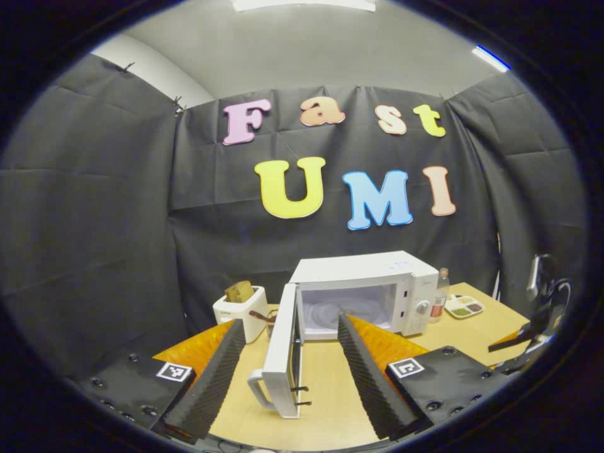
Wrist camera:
<question>Between the surface at (227, 365) and the surface at (176, 226), which is further from where the shot was taken?</question>
<answer>The surface at (176, 226).</answer>
<question>Can you tell how far the surface at (335, 99) is from the camera?</question>
<answer>1.046 m.</answer>
<question>which one closer to camera, the surface at (341, 367) or the surface at (192, 215)?</question>
<answer>The surface at (341, 367).</answer>
<question>What's the distance to the surface at (394, 178) from the camera position?</question>
<answer>1.004 m.</answer>
<question>Taking depth into account, what's the distance between the surface at (176, 226) and the surface at (170, 109)?</question>
<answer>0.932 m.</answer>
